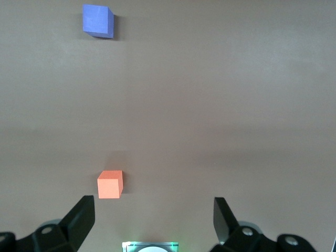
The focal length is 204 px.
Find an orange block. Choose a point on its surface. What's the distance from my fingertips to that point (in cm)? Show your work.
Where the fingertips would meet: at (156, 200), depth ≈ 16.4 cm
Orange block: at (109, 185), depth ≈ 58.7 cm
Forward = object depth - fingertip depth = 58.7 - 16.4 = 42.3 cm
Right of the fingertips ≈ -16.3 cm
Down from the fingertips ≈ 10.9 cm
Total distance = √(forward² + right² + down²) = √(42.3² + (-16.3)² + 10.9²) = 46.6 cm
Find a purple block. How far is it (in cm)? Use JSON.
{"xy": [97, 21], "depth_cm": 48.5}
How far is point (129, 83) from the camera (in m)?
0.58
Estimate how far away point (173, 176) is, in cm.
65.3
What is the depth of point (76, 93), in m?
0.58
